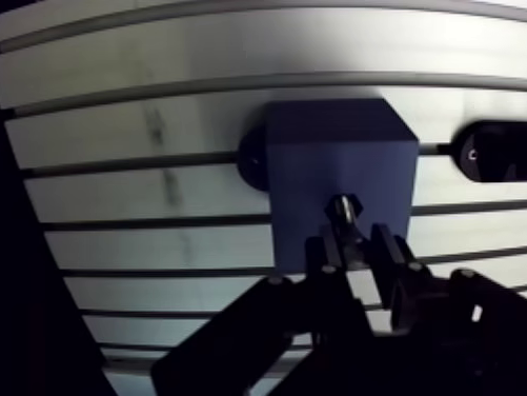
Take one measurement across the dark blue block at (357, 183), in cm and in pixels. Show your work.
Actual size ≈ 7.2 cm
Edge pixels: (269, 187), (412, 182)
Size in pixels = √((412 − 269)² + (187 − 182)²) = 143 px
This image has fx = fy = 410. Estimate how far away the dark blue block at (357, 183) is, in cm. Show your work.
Distance = focal length × actual size / size in pixels = 410 × 7.2 / 143 = 20.6 cm
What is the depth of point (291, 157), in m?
0.190
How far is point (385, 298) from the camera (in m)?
0.150
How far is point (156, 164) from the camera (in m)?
0.273
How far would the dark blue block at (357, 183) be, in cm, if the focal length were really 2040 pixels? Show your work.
Distance = focal length × actual size / size in pixels = 2040 × 7.2 / 143 = 102.7 cm
